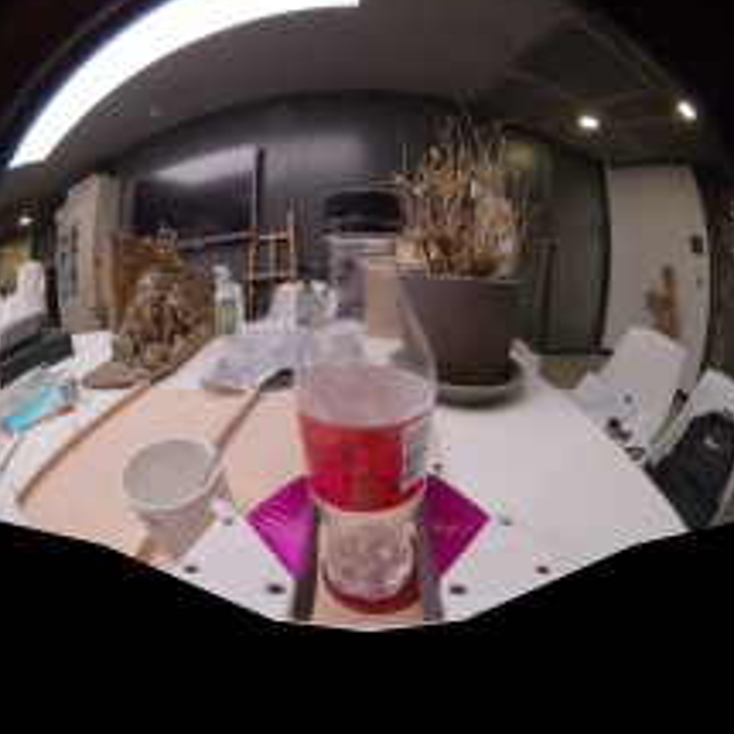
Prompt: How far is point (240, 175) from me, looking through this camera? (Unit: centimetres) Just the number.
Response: 203.0

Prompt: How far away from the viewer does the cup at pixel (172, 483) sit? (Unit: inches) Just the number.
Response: 8.3

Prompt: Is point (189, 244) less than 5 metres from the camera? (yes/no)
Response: Yes.

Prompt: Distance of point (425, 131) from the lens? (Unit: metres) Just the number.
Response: 2.020

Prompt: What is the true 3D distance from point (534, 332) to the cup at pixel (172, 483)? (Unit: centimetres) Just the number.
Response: 337.4

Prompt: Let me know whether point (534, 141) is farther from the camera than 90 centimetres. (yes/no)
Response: Yes.

